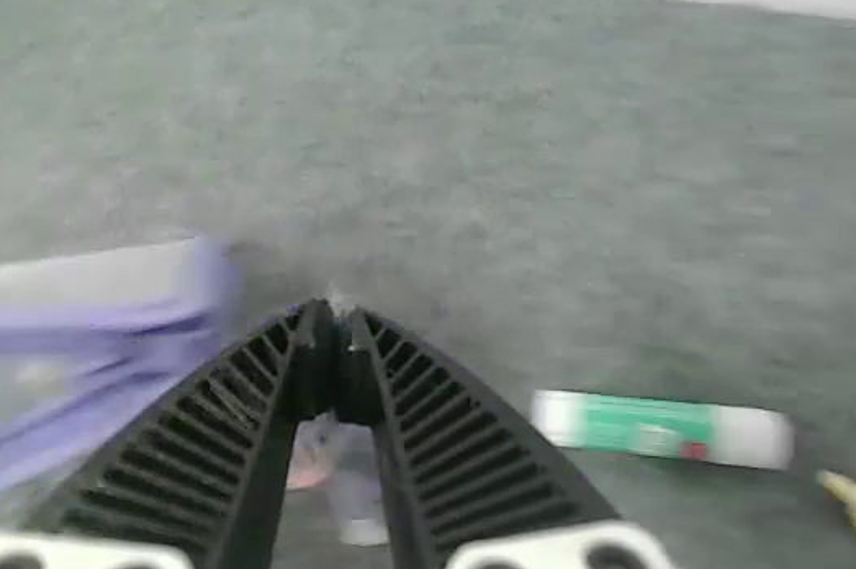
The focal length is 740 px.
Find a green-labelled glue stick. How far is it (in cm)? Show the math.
Location: (663, 429)
Edge pixels: (659, 456), (664, 400)
Size in pixels = √((664 - 659)² + (456 - 400)²) = 56 px
True size ≈ 1.9 cm
Distance from the camera = focal length · true size / size in pixels = 740 · 1.9 / 56 = 25.1 cm
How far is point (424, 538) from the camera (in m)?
0.08
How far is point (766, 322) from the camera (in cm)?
29.8
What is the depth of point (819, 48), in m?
0.37
